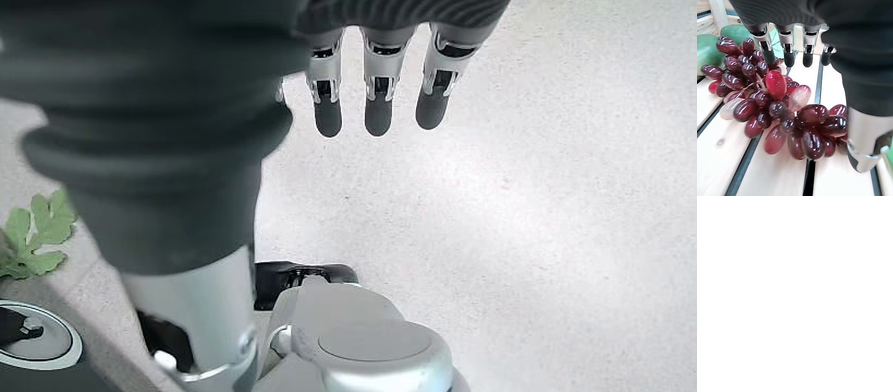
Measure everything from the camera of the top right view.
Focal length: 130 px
Can you tell how far the spot at column 755, row 132 is from the camera in centimeters? Round it.
Answer: around 15 centimetres
Note to self: check how much farther the spot at column 732, row 44 is from the camera than the spot at column 814, row 172. Report lengths in centimeters. Round it.
Answer: around 7 centimetres
camera to the spot at column 732, row 85 distance pls
Report lengths in centimeters. Round it.
Answer: around 18 centimetres
Is it more than 30 centimetres from the camera to the spot at column 764, row 144? (Y/N)
Answer: N
Tell me the depth offset from the spot at column 743, row 47 to the spot at column 732, row 34. Report lengths in centimeters. Round it.
Answer: around 9 centimetres
